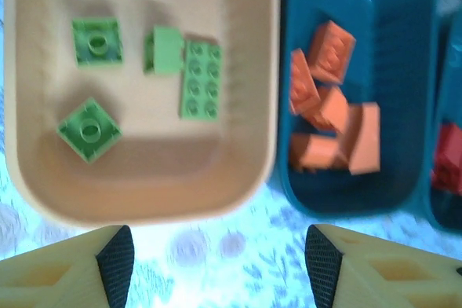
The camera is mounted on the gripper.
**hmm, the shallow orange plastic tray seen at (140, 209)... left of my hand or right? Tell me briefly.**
Hmm, left.

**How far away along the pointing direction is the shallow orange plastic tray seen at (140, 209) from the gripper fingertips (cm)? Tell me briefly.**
Estimated 8.6 cm.

